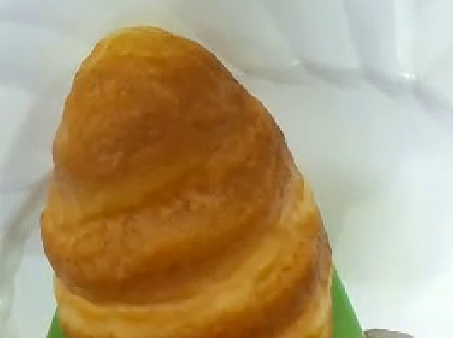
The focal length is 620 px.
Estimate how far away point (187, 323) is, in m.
0.099
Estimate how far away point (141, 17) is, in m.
0.112
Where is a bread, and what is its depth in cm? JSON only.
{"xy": [187, 243], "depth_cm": 9.6}
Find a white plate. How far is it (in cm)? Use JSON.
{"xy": [441, 79], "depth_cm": 12.2}
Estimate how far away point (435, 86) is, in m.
0.123
